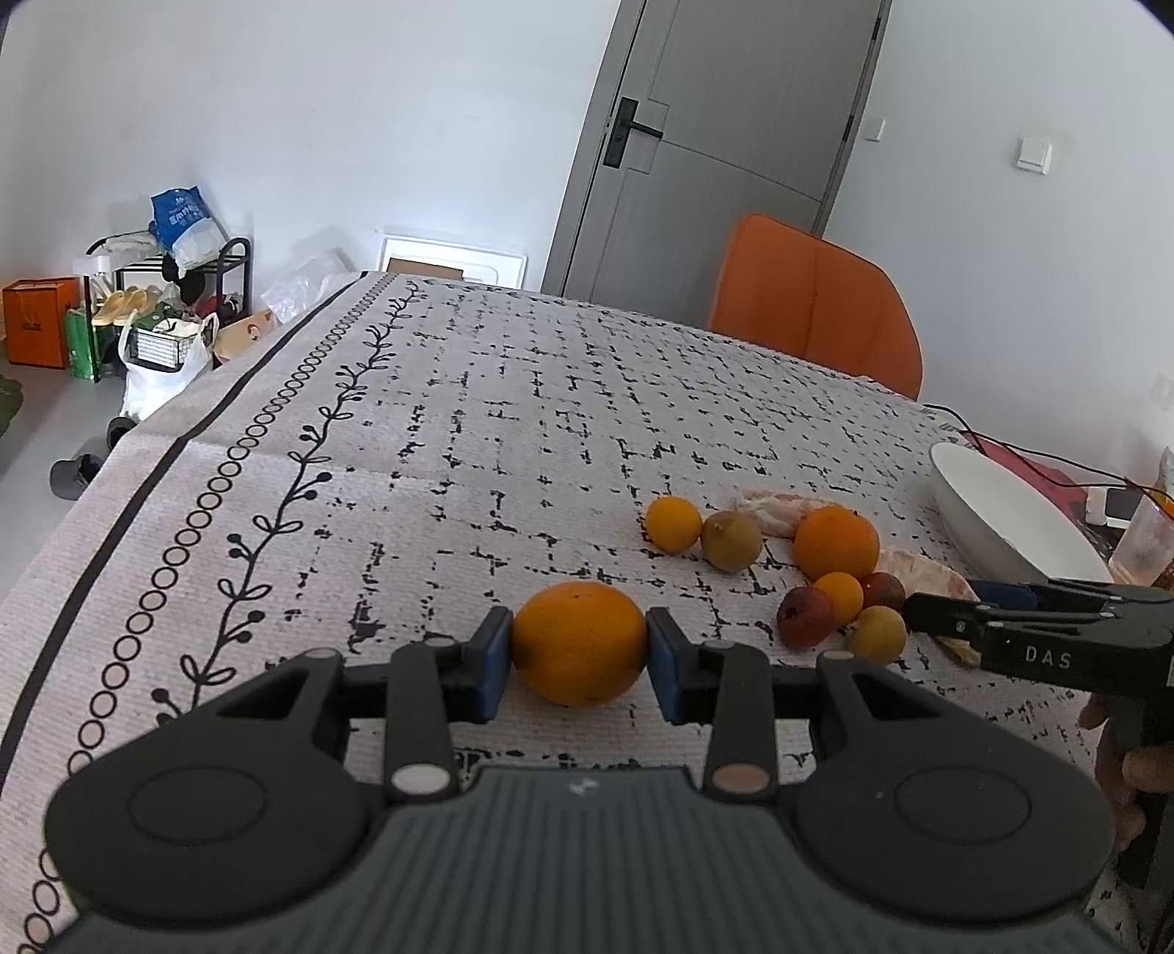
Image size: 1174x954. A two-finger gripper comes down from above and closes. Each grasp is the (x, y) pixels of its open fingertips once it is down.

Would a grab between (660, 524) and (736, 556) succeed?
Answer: No

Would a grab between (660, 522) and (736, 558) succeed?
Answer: No

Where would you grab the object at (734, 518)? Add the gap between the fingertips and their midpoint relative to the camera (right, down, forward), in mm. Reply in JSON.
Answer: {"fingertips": [[619, 509], [778, 567]], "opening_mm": 77, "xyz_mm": [52, 21, 235]}

